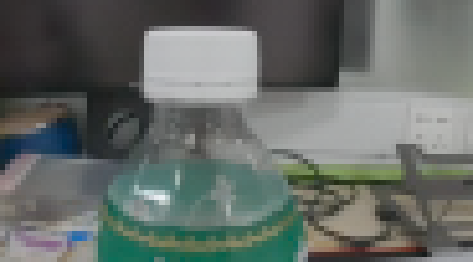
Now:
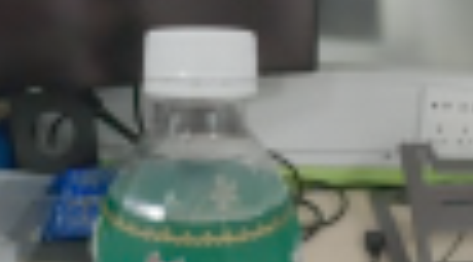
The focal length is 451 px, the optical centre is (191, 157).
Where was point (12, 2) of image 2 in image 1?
[119, 12]
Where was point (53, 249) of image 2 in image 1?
hidden
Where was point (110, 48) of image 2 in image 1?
hidden
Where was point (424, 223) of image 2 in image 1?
[422, 193]
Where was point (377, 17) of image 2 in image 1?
[375, 51]
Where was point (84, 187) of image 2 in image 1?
hidden
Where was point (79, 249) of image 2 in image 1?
hidden
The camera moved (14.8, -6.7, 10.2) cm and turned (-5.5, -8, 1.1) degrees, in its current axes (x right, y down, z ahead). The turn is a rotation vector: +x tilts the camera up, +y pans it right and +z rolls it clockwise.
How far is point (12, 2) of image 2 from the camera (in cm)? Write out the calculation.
Same point in image 1: (119, 12)
Lens distortion: too large to triangulate
Depth ≈ 37.7 cm
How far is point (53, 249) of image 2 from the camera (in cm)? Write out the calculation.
Same point in image 1: hidden, so can't triangulate
Depth ≈ 42.1 cm
